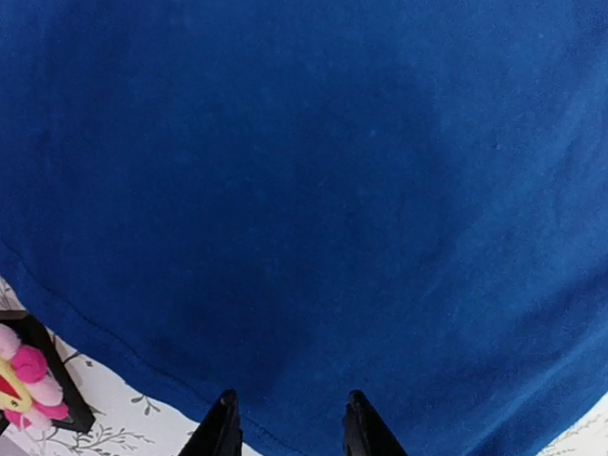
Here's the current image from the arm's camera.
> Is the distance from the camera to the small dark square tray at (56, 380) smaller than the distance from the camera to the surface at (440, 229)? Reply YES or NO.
NO
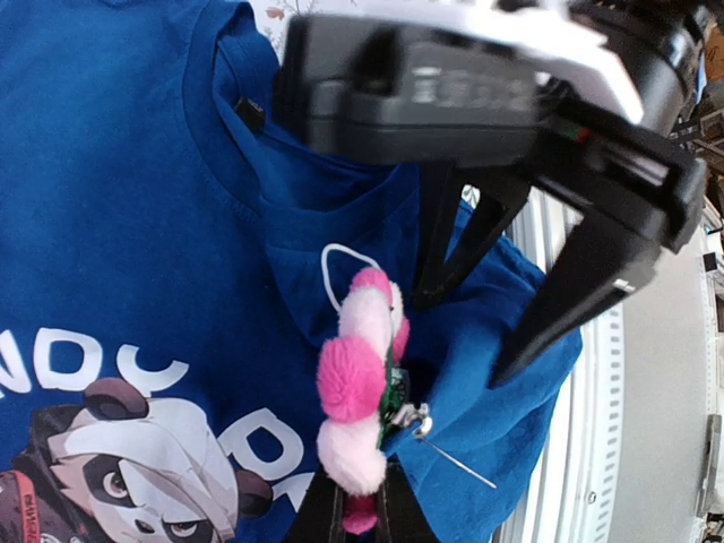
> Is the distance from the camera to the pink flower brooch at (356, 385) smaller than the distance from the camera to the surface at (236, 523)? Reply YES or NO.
YES
